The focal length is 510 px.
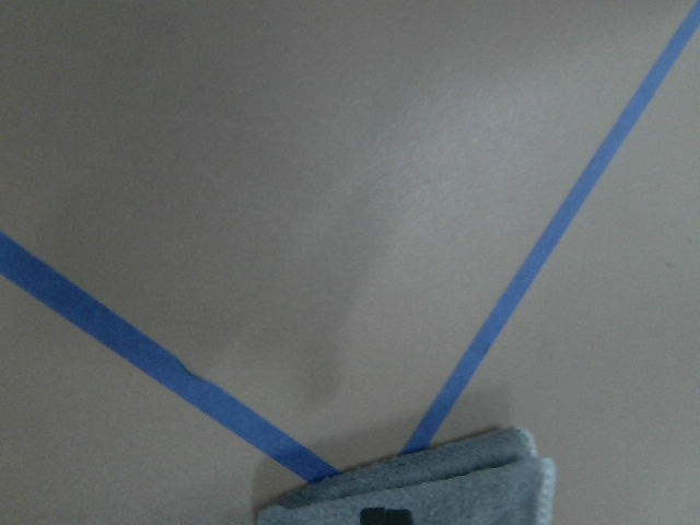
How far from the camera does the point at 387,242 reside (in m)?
0.21

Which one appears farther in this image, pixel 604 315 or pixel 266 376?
pixel 604 315

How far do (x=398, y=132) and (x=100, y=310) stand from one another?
0.425 feet

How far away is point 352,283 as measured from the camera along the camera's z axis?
20.3 centimetres

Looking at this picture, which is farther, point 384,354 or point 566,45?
point 566,45

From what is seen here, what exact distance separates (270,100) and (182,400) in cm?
11.3

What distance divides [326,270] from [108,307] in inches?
3.06

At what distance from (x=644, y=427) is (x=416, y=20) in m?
0.24

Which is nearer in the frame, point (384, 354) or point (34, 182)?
point (34, 182)

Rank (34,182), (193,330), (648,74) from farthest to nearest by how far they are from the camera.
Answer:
(648,74) > (193,330) > (34,182)

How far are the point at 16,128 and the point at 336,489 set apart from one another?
17.0cm

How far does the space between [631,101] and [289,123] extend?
0.595 feet

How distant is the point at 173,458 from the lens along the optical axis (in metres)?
0.18

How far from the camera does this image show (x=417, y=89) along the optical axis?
0.21 metres

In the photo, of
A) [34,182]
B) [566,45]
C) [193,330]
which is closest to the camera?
[34,182]

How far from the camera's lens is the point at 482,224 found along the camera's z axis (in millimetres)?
226

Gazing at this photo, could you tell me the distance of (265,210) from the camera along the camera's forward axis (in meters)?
0.19

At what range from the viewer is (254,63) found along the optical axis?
7.21 inches

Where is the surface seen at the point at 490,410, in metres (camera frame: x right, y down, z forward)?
(0.064, 0.067, 0.233)

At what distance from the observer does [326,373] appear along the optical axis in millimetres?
201

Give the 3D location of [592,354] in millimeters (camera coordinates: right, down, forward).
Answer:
(122, 46, 256)

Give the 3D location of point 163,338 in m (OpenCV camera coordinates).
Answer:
(-0.065, 0.026, 0.176)

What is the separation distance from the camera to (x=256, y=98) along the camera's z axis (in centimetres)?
18.4
